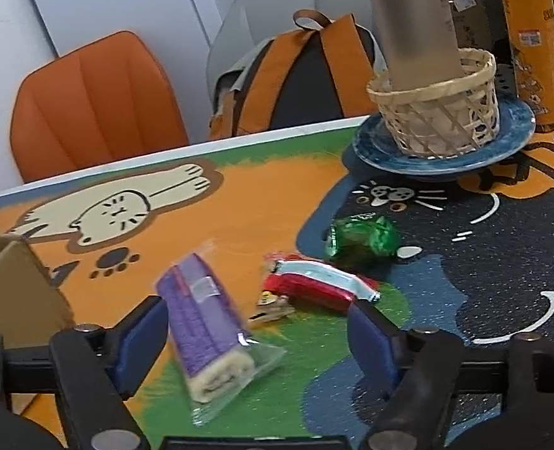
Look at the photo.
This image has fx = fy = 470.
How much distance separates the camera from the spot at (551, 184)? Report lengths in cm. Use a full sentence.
Measured from the camera, the spot at (551, 184) is 32.4 cm away.
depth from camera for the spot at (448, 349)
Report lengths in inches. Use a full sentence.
Looking through the camera, the spot at (448, 349) is about 3.5 in away.
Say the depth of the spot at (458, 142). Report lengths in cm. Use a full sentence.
The spot at (458, 142) is at a depth of 35.3 cm.
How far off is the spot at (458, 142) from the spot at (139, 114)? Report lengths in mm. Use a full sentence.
As the crow flies, the spot at (139, 114) to the spot at (458, 142) is 969 mm.
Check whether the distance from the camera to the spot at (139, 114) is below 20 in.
No.
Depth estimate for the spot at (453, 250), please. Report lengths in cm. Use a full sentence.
The spot at (453, 250) sits 30.8 cm from the camera.
